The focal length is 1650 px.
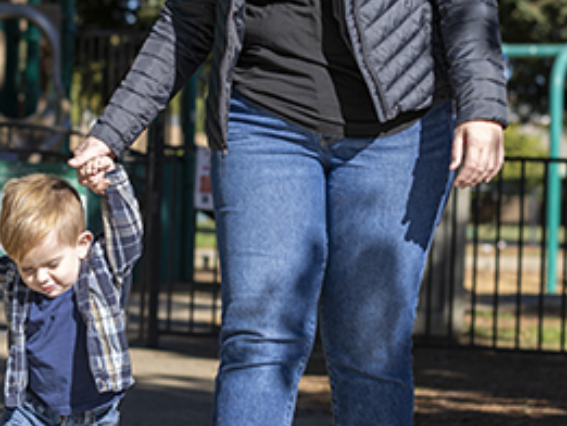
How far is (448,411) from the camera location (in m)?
7.32

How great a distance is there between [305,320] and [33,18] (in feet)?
34.4

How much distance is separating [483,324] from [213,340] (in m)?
3.27

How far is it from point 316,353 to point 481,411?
84.1 inches

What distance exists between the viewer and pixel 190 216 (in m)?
13.6

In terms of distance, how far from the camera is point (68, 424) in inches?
154

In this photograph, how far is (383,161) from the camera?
354cm

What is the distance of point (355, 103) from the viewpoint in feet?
11.6

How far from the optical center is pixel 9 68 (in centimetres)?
1486

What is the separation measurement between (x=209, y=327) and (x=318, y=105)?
256 inches

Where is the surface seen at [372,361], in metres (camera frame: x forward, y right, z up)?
(3.66, 0.19, -0.32)

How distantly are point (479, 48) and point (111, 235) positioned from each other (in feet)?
3.23

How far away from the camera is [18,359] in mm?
3904

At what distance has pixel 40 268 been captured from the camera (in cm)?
386

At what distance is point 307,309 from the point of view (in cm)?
359

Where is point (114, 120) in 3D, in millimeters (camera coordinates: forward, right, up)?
(3689, -381, 207)

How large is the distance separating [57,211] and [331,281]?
0.68 m

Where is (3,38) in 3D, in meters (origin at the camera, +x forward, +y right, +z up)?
(14.78, -2.55, 1.59)
